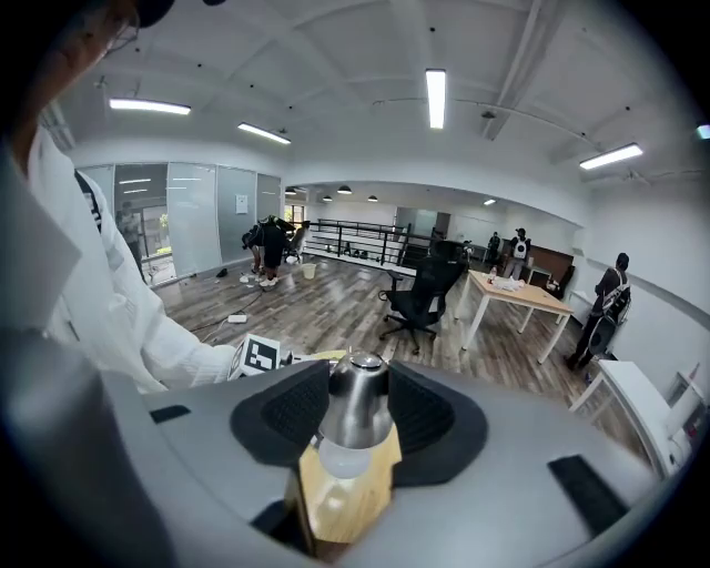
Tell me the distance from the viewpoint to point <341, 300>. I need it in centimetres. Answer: Roughly 255 cm.
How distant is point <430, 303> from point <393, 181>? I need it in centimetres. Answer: Roughly 325 cm.
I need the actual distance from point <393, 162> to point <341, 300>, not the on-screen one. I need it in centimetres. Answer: Roughly 329 cm.
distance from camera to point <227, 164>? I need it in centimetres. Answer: Roughly 289 cm.
